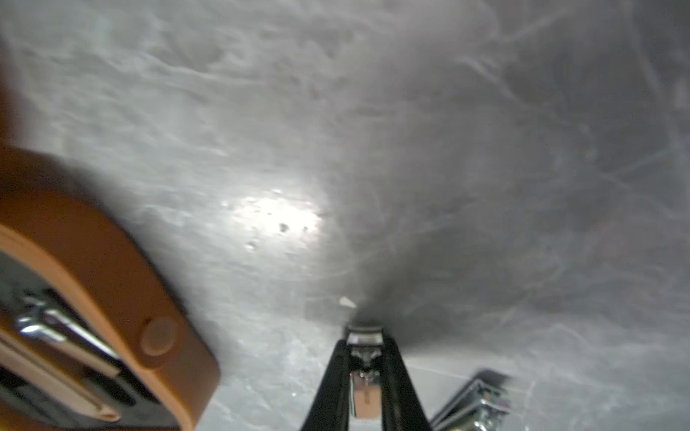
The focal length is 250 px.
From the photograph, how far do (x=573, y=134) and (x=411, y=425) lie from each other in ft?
0.253

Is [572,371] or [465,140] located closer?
[465,140]

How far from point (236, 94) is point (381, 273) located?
0.065 m

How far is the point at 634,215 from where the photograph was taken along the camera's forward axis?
0.067 m

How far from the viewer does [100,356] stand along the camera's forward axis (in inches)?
3.82

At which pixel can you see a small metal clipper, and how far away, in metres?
(364, 383), 0.092 metres

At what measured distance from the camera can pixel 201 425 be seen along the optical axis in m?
0.137

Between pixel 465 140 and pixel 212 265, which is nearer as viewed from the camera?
pixel 465 140

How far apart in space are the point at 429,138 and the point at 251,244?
0.063 m

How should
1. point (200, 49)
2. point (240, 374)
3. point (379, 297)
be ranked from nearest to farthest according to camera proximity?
point (200, 49), point (379, 297), point (240, 374)

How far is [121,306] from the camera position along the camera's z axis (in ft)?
0.268

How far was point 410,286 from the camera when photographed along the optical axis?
8.5 centimetres

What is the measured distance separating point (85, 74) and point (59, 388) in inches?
4.57

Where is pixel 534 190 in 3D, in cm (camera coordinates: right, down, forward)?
(5.2, -0.6, 6.7)

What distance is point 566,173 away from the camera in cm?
6.4

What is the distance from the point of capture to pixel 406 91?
0.061 metres

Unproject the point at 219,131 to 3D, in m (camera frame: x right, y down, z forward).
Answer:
(-0.034, -0.022, 0.070)

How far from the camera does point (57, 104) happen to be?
2.83 inches
